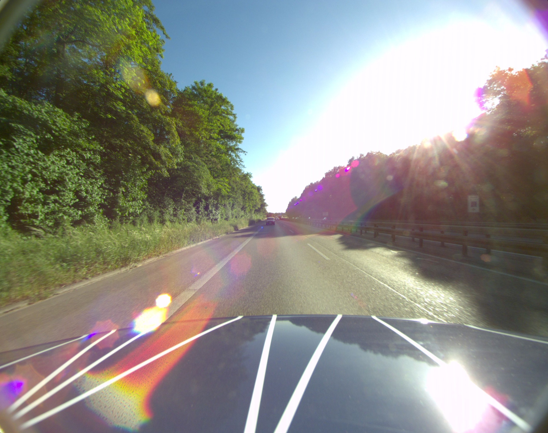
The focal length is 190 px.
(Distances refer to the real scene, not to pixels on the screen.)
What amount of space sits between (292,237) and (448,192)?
24.2 m

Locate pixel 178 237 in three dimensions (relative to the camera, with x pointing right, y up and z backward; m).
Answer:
(-5.45, -1.05, -10.89)

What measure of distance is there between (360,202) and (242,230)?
39692mm

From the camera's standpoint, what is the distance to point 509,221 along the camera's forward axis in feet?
62.3

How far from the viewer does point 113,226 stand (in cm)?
1057

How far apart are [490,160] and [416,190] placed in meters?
12.2

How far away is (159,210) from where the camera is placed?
14779mm

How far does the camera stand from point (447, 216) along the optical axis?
25.2 m

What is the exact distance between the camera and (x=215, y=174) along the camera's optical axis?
32121 mm

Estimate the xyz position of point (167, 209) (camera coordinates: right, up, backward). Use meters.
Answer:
(-8.59, 0.72, -15.37)

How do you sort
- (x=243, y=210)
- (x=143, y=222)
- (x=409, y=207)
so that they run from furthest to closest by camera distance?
1. (x=243, y=210)
2. (x=409, y=207)
3. (x=143, y=222)

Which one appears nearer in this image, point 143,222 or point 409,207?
point 143,222

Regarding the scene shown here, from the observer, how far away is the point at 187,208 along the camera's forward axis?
19.8 metres

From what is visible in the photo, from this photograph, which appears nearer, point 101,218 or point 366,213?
point 101,218

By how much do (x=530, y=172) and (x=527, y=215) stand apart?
3829mm

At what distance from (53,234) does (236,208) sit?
32819mm

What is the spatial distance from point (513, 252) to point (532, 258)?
0.45 meters

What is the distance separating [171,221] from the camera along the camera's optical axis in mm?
16383

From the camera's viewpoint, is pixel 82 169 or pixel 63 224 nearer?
pixel 63 224

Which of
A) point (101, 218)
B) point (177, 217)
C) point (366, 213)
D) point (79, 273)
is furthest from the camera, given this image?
point (366, 213)

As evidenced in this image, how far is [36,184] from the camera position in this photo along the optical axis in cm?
687

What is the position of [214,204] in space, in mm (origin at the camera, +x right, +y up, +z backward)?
(-8319, 1949, -26349)

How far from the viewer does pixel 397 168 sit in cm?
4278
